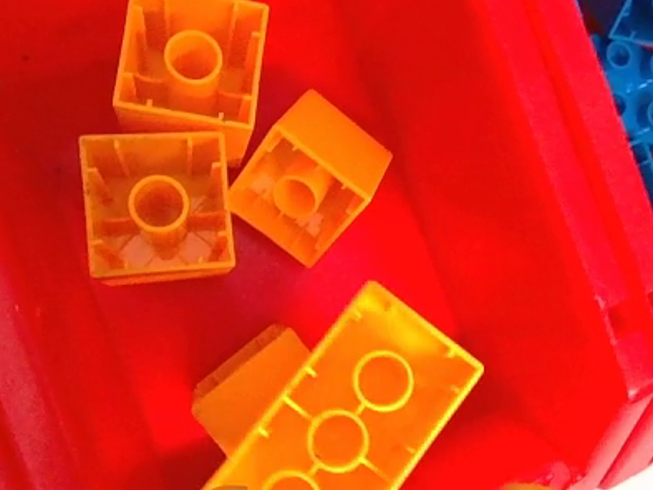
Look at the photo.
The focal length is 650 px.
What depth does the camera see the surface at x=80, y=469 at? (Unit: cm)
approximately 11.1 cm
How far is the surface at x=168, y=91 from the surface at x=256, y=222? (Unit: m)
approximately 0.044 m
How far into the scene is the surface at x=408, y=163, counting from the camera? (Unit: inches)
approximately 7.7 in
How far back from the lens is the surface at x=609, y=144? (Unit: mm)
approximately 136 mm
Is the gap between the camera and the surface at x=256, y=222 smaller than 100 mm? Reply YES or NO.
NO
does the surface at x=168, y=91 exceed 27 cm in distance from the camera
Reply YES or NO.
NO
